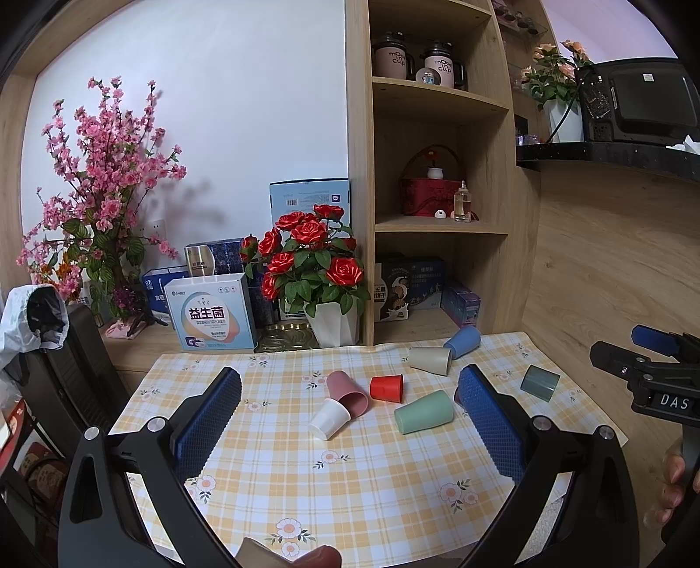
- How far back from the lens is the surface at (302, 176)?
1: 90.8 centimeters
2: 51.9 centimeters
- 1
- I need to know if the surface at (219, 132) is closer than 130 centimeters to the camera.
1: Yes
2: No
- 1
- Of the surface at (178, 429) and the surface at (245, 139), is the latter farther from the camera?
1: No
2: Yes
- 2
